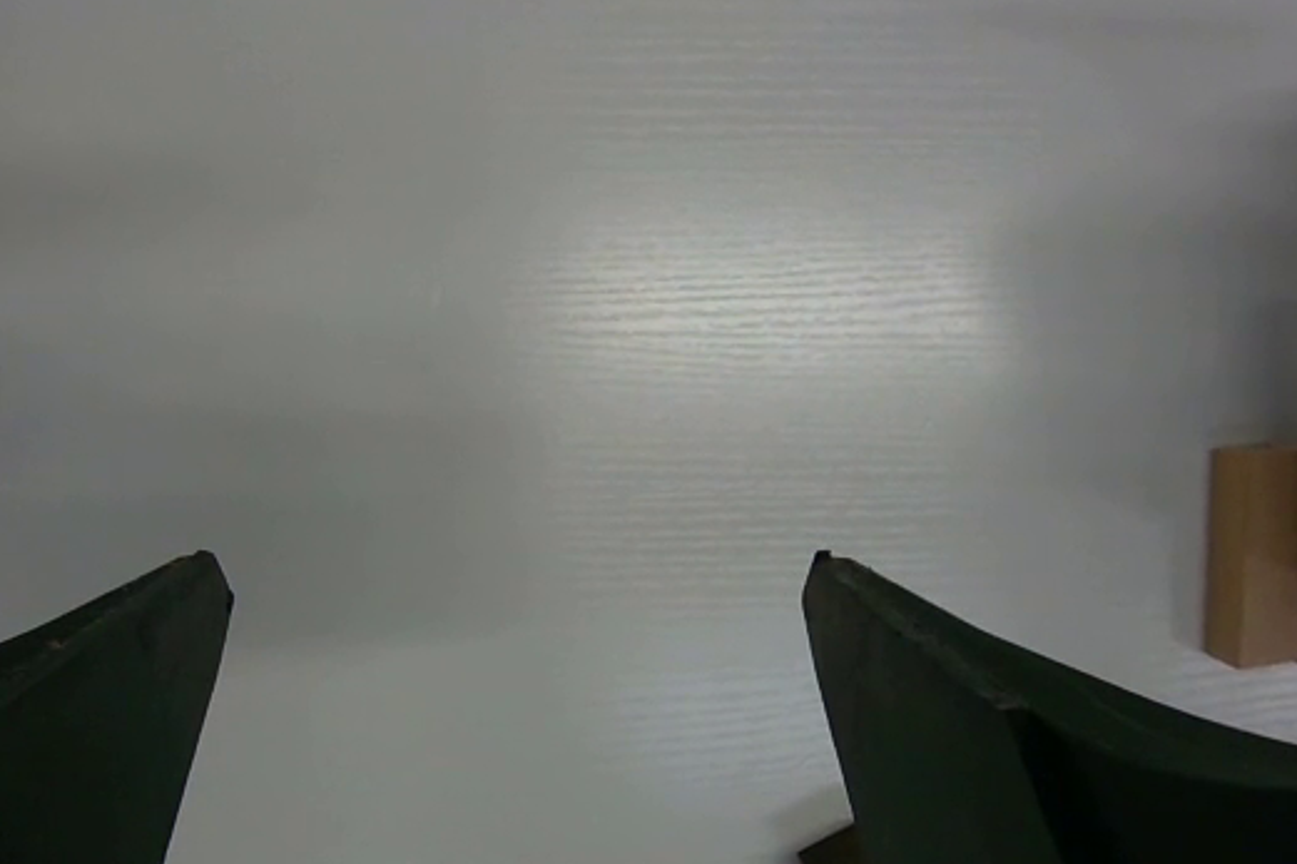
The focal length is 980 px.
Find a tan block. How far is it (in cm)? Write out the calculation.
Location: (1255, 601)
Edge pixels: (1254, 666), (1263, 447)
Size in the image = sqrt((1263 - 1254)**2 + (666 - 447)**2) = 219 px
Actual size ~ 7.6 cm
Depth = focal length * actual size / size in the image = 980 * 7.6 / 219 = 34.0 cm
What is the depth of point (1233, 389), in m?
0.323
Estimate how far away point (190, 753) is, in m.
0.133
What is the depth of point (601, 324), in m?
0.291
